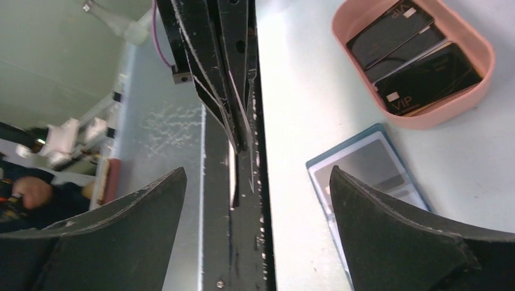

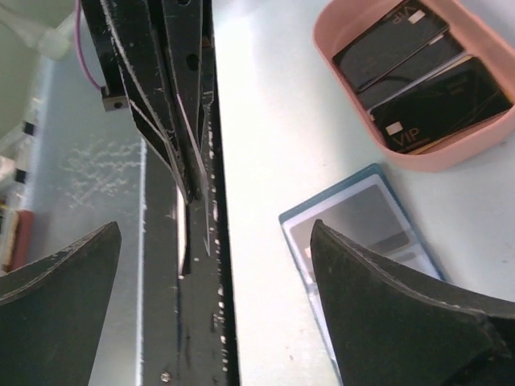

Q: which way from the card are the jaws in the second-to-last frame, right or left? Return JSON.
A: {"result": "left"}
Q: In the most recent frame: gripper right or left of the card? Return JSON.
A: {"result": "left"}
